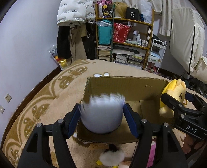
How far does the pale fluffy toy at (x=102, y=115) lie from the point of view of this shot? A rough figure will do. 4 inches
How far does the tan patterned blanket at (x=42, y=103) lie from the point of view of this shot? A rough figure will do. 11 inches
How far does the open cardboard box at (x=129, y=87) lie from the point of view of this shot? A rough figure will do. 9 inches
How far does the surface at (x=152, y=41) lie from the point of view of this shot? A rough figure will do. 28 inches
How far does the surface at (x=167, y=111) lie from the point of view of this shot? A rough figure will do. 4 inches
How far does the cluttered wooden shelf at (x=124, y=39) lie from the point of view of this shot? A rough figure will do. 33 inches
